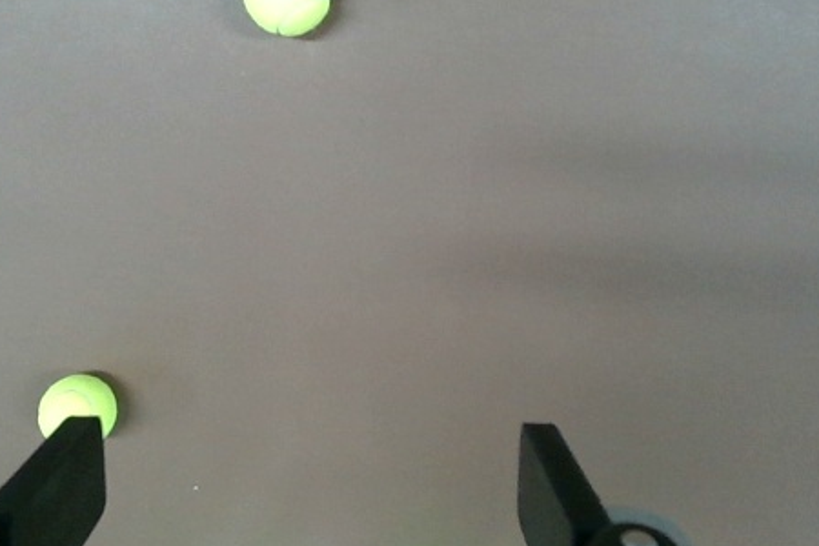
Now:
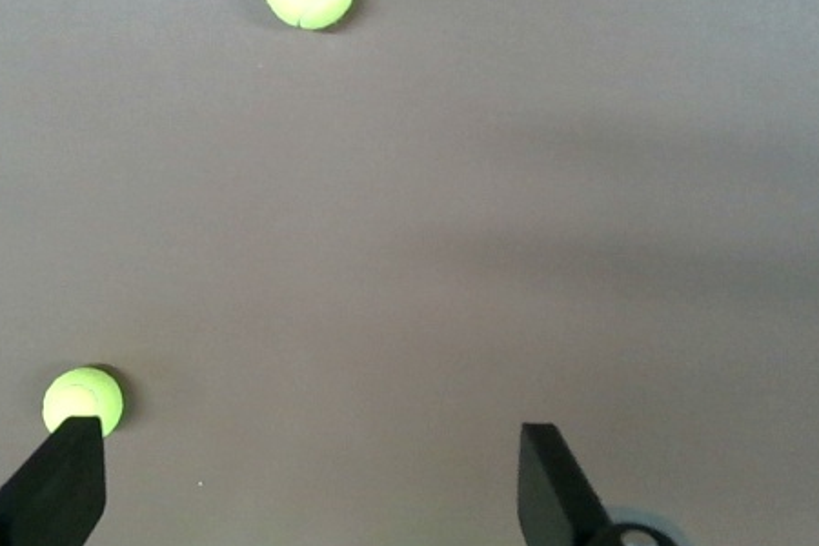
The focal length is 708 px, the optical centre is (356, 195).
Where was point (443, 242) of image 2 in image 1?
[427, 242]
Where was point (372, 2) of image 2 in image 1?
[349, 9]
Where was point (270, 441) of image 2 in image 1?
[263, 443]
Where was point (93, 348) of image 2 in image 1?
[87, 356]
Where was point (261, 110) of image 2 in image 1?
[245, 116]
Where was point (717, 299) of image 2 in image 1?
[700, 291]
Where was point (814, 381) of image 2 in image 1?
[799, 370]
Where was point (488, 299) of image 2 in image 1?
[473, 297]
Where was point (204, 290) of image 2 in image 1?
[195, 295]
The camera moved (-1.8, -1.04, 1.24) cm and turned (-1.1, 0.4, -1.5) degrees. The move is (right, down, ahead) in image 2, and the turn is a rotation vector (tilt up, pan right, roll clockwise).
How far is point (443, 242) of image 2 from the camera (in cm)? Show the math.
Match in image 1: (427, 242)
Lens distortion: small
Without the rotation = (427, 242) rotated by (1.1, -0.4, 1.5) degrees = (421, 230)
Parallax in x = 421 − 443 = -22 px
Pixels from centre = 421 − 356 = 65 px
Depth = (focal length × move right − pixels from centre × move ahead) ÷ parallax = (708 × (-1.8) − 65 × 1.24) ÷ (-22) = (-1274.4 − 80.6) ÷ (-22) = -1355 ÷ (-22) = 61.6 cm
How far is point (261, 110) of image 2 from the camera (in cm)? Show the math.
Match in image 1: (245, 116)
Lens distortion: small
Without the rotation = (245, 116) rotated by (1.1, -0.4, 1.5) degrees = (242, 99)
Parallax in x = 242 − 261 = -19 px
Pixels from centre = 242 − 356 = -114 px
Depth = (focal length × move right − pixels from centre × move ahead) ÷ parallax = (708 × (-1.8) − (-114) × 1.24) ÷ (-19) = (-1274.4 − (-141.36)) ÷ (-19) = -1133.04 ÷ (-19) = 59.6 cm
